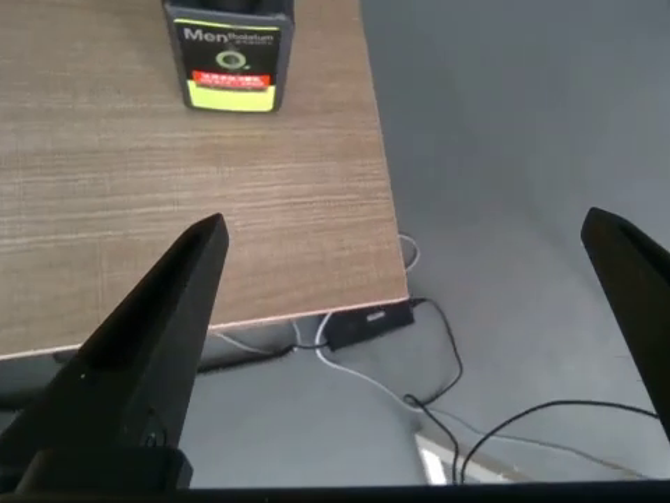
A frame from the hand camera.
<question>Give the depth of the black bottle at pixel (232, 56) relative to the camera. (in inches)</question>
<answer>9.8 inches</answer>
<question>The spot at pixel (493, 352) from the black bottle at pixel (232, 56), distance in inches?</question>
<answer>40.6 inches</answer>
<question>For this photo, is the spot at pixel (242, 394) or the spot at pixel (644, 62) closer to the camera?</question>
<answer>The spot at pixel (242, 394)</answer>
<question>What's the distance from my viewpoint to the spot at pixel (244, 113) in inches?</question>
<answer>12.7 inches</answer>
